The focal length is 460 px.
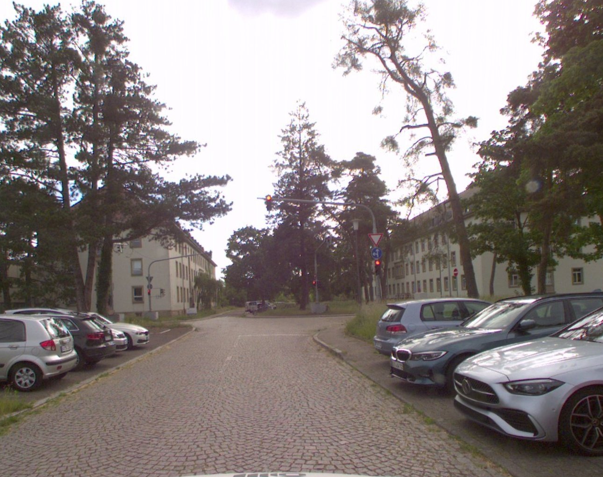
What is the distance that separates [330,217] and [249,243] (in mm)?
20512

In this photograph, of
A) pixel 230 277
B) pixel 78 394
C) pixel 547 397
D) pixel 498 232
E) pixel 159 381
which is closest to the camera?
pixel 547 397

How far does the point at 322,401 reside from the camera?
22.4ft

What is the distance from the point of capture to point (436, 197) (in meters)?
28.2

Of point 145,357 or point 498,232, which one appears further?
point 498,232

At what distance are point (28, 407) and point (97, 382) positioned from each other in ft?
8.90

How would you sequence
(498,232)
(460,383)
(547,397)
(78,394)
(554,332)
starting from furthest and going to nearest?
(498,232), (78,394), (554,332), (460,383), (547,397)

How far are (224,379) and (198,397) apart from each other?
1.72m

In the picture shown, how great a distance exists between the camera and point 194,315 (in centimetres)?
5419

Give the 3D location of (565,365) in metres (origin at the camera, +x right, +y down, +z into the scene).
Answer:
(2.57, 1.25, 4.59)

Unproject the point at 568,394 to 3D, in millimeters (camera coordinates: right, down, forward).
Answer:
(2513, 1473, 4394)

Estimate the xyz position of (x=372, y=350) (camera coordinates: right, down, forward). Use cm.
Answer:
(188, 303, 1227)

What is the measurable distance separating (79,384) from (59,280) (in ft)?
150

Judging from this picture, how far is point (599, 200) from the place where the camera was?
2415 cm

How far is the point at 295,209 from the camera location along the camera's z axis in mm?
52668

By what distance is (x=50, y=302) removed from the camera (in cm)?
4836

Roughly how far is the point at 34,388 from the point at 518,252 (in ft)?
104

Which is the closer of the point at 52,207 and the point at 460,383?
the point at 460,383

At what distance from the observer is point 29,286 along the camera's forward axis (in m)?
46.9

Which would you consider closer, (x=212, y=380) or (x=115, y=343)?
(x=212, y=380)

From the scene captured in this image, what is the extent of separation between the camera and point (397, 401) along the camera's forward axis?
705 centimetres

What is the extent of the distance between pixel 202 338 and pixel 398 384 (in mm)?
14762

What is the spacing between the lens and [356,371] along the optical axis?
9770mm
